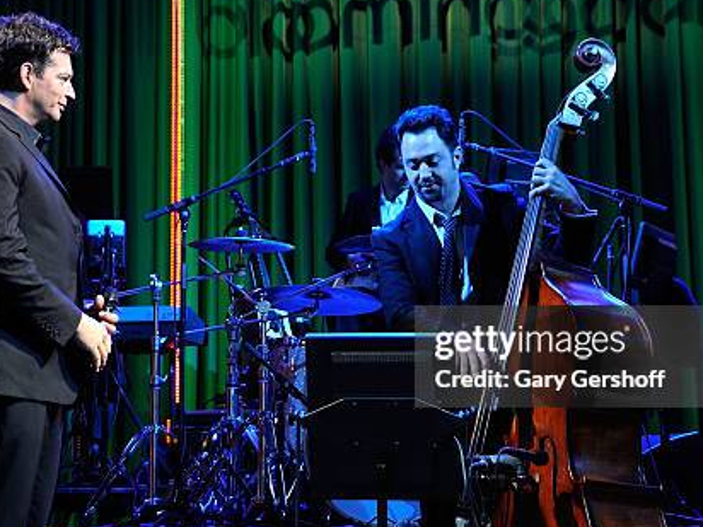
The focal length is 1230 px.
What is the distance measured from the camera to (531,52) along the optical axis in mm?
7655

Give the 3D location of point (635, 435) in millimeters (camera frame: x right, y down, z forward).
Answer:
(796, 483, 3488)

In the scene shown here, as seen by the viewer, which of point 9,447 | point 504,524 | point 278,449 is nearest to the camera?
point 9,447

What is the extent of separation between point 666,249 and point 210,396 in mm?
3164

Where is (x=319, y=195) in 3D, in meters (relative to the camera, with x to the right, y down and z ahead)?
(-0.20, -0.43, 7.78)

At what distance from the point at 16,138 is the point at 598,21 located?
509 cm

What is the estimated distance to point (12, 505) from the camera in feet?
10.1

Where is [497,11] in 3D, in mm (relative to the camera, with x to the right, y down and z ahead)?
(911, -1578, 7704)

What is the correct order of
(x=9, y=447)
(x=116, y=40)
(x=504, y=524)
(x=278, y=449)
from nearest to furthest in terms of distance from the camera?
(x=9, y=447), (x=504, y=524), (x=278, y=449), (x=116, y=40)

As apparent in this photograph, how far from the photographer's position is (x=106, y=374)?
280 inches

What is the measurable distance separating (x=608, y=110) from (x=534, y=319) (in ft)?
13.5

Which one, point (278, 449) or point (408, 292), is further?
point (278, 449)

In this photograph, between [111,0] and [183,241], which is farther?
[111,0]

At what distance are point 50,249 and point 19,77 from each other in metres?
0.50

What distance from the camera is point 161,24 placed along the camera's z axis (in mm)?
7952

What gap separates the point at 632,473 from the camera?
11.4ft

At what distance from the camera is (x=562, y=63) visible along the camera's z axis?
7634 mm

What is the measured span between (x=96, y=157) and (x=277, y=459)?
9.33 ft

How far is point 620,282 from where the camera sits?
6.85 meters

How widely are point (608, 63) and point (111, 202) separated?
4002 millimetres

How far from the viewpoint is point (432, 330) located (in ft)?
13.7

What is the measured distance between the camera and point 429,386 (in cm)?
418
